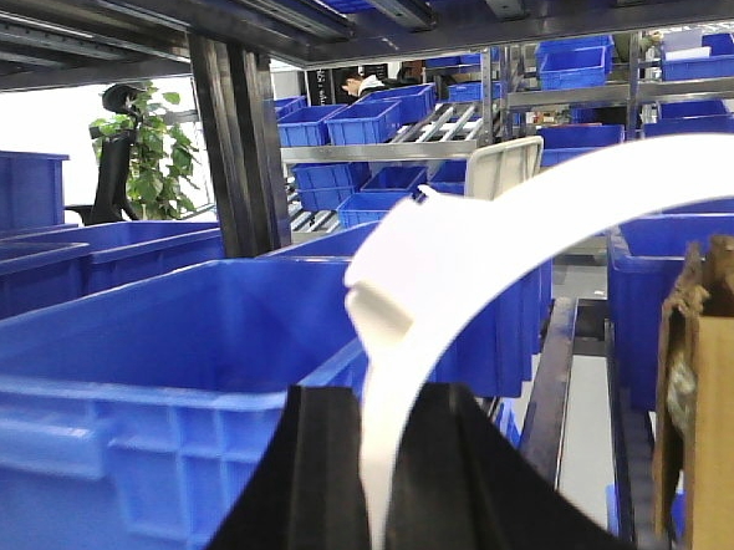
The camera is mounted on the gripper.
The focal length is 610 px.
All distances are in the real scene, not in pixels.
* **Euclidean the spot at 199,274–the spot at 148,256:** 319 mm.
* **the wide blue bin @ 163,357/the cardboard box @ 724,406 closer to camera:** The cardboard box.
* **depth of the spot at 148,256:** 1009 mm.
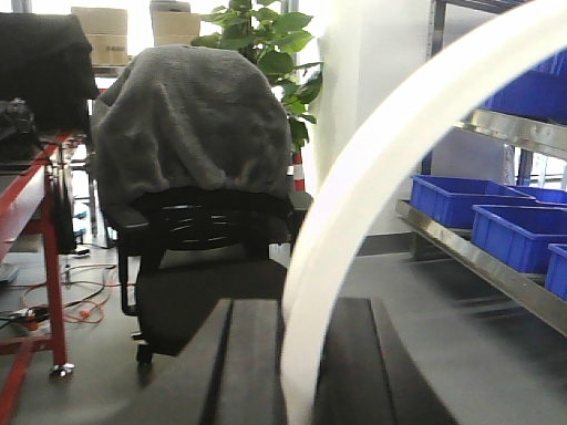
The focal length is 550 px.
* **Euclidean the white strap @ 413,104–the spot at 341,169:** 15 mm.
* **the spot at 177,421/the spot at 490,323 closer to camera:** The spot at 177,421.
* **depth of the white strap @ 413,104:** 78 mm.
